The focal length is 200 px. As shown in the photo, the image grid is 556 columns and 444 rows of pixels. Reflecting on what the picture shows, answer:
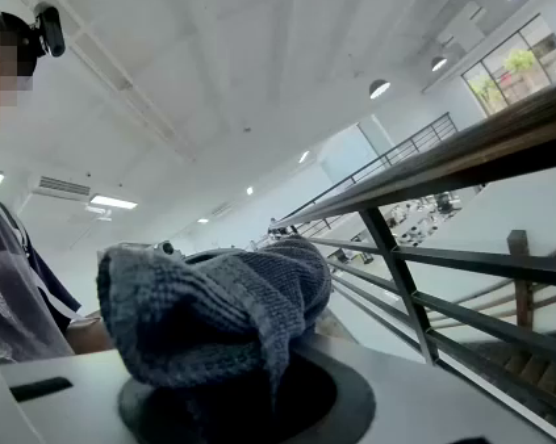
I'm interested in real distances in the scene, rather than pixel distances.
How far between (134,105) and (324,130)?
4.30 meters

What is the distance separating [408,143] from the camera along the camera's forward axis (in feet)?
18.29

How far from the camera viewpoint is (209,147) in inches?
157.66

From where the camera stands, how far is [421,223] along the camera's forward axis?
5.46 metres

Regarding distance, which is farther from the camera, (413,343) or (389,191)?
(413,343)

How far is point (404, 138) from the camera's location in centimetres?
561.9

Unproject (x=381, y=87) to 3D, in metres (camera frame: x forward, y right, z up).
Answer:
(3.511, 2.183, 2.774)

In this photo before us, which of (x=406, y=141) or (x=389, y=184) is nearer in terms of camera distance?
(x=389, y=184)

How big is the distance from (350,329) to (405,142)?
6266mm

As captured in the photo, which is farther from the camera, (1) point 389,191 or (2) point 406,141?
(2) point 406,141

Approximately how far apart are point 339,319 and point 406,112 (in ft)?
23.08

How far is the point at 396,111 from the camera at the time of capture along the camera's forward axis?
5.56m

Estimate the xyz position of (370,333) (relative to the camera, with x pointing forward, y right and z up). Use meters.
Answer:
(1.224, 0.660, -0.763)

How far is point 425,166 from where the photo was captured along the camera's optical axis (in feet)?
0.99

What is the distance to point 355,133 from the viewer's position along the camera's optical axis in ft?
22.12

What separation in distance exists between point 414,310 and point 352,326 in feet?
3.21

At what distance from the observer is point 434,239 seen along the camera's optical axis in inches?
90.66
